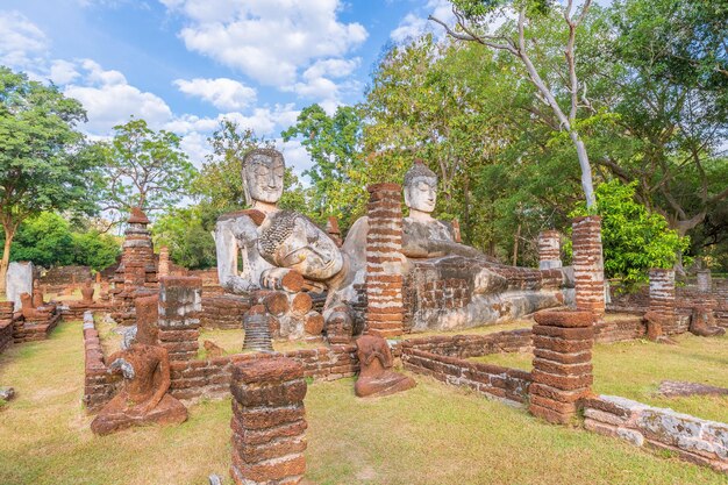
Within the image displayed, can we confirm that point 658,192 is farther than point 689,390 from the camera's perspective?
Yes

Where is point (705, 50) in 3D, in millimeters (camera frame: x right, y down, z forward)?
(11708, -6582, 15898)

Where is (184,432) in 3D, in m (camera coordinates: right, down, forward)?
(-1.63, 1.72, 4.21)

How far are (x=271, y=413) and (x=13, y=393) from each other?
4.28 meters

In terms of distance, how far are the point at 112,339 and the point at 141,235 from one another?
125 inches

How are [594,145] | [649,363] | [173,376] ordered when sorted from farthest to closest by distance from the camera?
1. [594,145]
2. [649,363]
3. [173,376]

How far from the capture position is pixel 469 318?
8.83m

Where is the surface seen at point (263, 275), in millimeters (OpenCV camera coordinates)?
(-1728, 559, 7961)

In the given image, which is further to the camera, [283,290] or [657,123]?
[657,123]

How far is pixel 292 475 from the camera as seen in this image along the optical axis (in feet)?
9.68

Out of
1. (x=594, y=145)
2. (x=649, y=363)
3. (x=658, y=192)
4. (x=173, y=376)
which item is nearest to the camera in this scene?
(x=173, y=376)

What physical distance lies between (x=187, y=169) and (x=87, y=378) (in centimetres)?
2663

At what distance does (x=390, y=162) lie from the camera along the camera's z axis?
689 inches

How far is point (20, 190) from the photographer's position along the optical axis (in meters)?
23.2

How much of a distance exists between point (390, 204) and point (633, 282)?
9.12 meters

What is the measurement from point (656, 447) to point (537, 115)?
1859 centimetres

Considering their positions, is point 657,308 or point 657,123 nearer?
point 657,308

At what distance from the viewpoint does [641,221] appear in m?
12.3

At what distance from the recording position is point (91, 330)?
26.8 feet

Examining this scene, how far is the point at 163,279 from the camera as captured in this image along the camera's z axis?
5.05m

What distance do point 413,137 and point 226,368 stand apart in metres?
14.5

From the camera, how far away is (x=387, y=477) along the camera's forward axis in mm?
3260

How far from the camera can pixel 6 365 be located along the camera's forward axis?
7.04m
